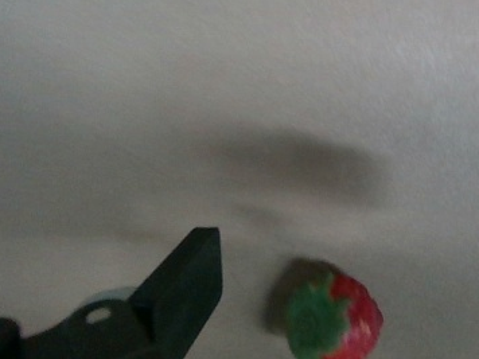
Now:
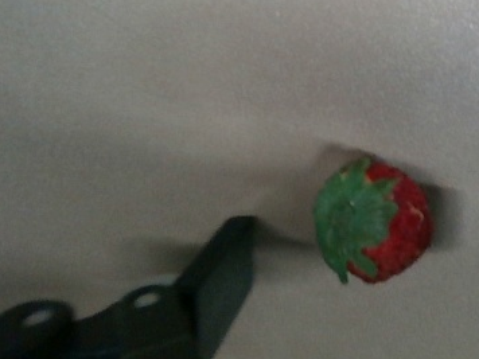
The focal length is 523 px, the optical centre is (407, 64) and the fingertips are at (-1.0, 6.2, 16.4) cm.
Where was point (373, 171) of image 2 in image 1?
[335, 289]
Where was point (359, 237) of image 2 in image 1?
[318, 345]
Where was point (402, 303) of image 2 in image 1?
out of view
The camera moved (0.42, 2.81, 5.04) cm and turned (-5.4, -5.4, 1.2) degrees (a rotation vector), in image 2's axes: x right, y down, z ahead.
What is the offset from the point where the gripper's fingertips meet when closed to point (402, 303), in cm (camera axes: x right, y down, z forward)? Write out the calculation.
In image 1: out of view, so can't triangulate
Depth ≈ 16.3 cm
Right of the camera = (x - centre x) × depth / focal length = (402 - 407) × 16.3 / 523 = -0.2 cm
Down from the camera = (y - centre y) × depth / focal length = (303 - 64) × 16.3 / 523 = 7.4 cm
Offset = (right, down, depth) - fingertips = (-0.2, 7.4, 16.3) - (-1.0, 6.2, 16.4) = (0.8, 1.2, -0.1) cm
Between the fingers? maybe
